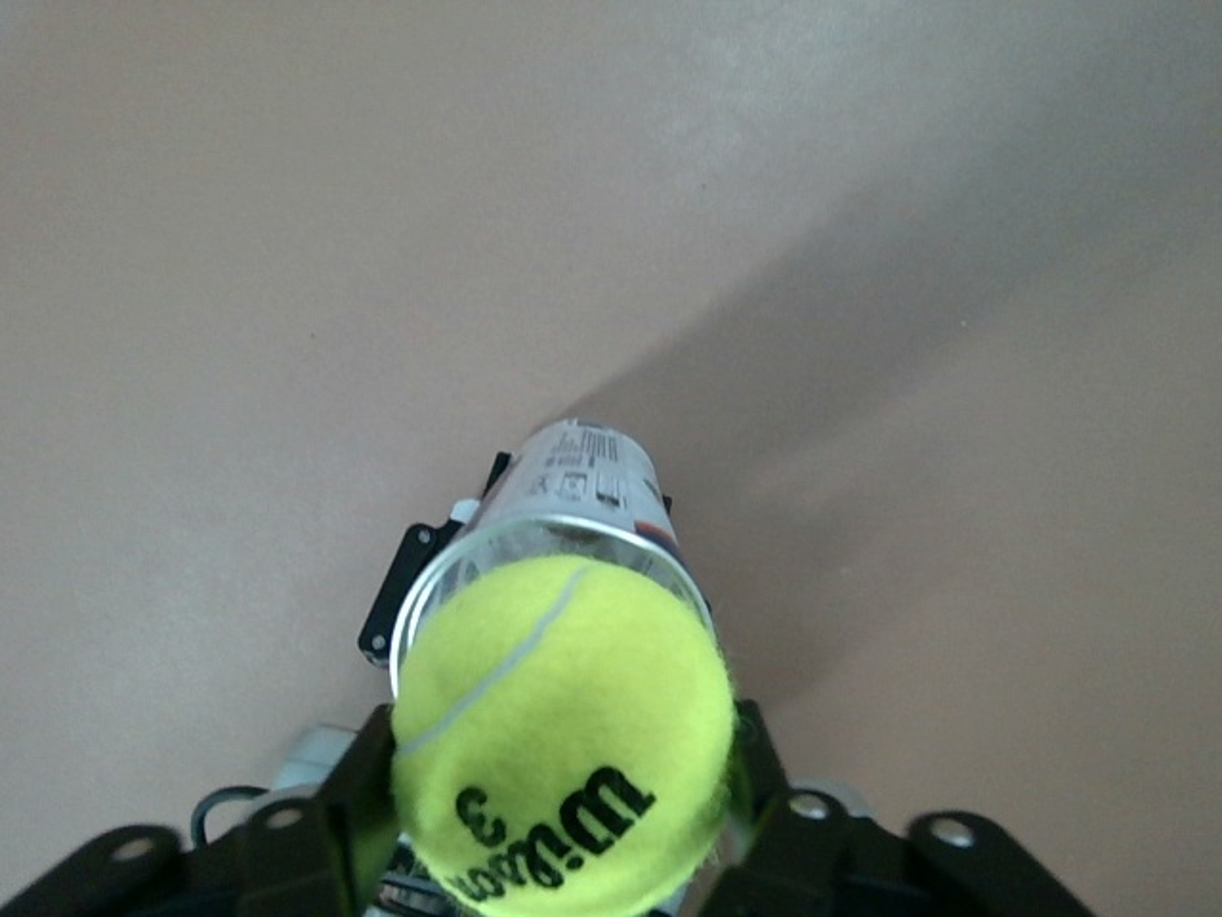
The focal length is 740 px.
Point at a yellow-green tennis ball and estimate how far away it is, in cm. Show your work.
Position in the image: (562, 721)
Edge pixels: (396, 736), (730, 736)
Size in pixels = 730 - 396 = 334 px
Real size: about 5.6 cm
Distance from the camera = focal length * real size / size in pixels = 740 * 5.6 / 334 = 12.4 cm
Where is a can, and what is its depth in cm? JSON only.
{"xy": [579, 491], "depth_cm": 20.2}
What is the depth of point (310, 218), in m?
0.347
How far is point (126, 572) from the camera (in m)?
0.380
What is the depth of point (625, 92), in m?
0.335
